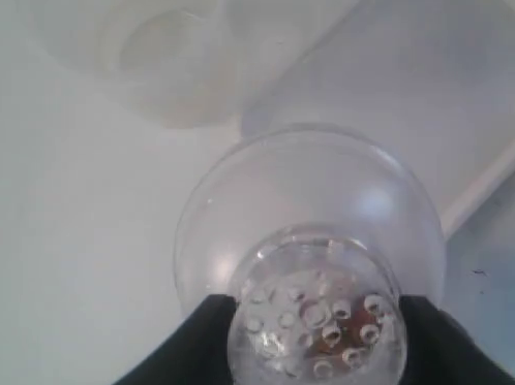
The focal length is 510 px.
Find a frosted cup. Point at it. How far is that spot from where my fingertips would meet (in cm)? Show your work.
Where the fingertips would meet: at (314, 324), depth ≈ 12.0 cm
Frosted cup: at (142, 28), depth ≈ 38.6 cm
Forward = object depth − fingertip depth = 38.6 − 12.0 = 26.6 cm
Right of the fingertips ≈ -12.6 cm
Down from the fingertips ≈ -15.3 cm
Straight-line distance = √(forward² + right² + down²) = √(26.6² + (-12.6)² + (-15.3)²) = 33.2 cm
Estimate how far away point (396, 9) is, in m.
0.40
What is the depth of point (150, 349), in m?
0.37
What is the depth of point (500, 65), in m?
0.40
